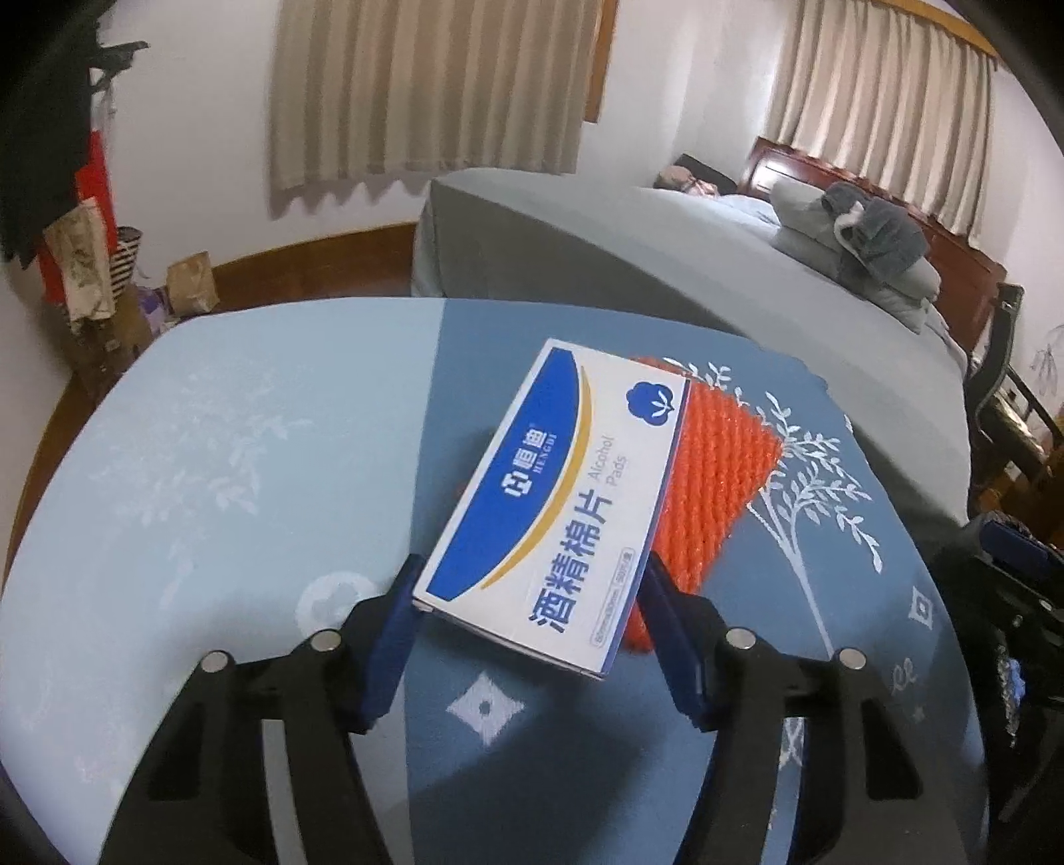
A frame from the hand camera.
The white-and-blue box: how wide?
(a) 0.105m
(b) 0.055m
(b) 0.055m
